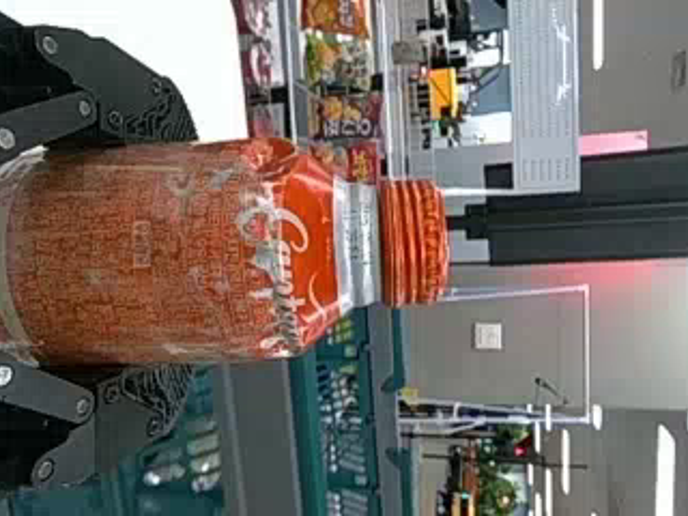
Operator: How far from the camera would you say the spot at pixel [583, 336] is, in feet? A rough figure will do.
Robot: 7 feet.
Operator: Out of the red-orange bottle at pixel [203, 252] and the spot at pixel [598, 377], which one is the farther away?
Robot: The spot at pixel [598, 377].
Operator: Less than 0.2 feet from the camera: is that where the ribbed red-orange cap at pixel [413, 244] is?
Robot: No.
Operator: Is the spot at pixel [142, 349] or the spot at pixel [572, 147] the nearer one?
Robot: The spot at pixel [142, 349].
